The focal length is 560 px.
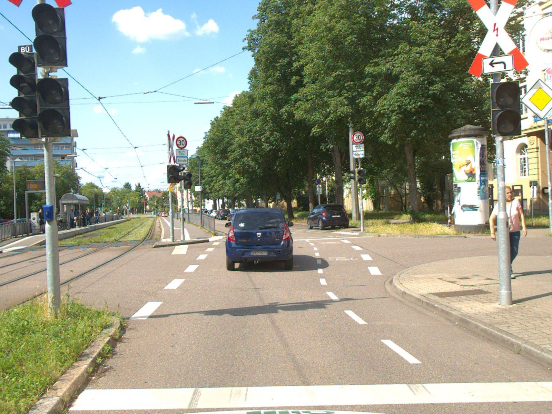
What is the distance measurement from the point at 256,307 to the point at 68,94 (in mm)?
4124

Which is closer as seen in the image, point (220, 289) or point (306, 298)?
point (306, 298)

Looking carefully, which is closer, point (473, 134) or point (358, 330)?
point (358, 330)

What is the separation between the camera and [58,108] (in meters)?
7.22

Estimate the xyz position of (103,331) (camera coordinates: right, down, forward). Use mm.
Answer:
(-2105, 1443, 6744)

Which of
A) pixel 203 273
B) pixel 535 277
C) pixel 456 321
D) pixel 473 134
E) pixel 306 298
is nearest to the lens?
pixel 456 321

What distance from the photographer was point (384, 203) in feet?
254

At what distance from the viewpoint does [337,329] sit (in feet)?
23.7

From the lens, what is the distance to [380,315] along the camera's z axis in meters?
8.23

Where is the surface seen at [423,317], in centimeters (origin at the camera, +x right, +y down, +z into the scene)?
(213, 151, 808)

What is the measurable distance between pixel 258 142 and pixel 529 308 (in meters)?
34.9

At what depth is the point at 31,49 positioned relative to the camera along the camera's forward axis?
7138mm

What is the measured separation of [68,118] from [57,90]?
1.28 feet

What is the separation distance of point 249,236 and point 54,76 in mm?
7021

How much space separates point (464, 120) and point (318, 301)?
61.7 feet

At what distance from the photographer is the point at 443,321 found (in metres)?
7.90

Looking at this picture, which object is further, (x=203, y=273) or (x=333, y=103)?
(x=333, y=103)

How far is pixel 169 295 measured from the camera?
988 cm

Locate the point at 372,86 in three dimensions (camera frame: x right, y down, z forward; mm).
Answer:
(5079, -6085, 29545)

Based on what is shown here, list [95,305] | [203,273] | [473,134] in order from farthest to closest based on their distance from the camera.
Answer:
[473,134] > [203,273] > [95,305]

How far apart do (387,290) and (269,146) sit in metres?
36.8

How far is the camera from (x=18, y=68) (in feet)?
23.2

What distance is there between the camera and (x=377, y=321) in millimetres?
7863
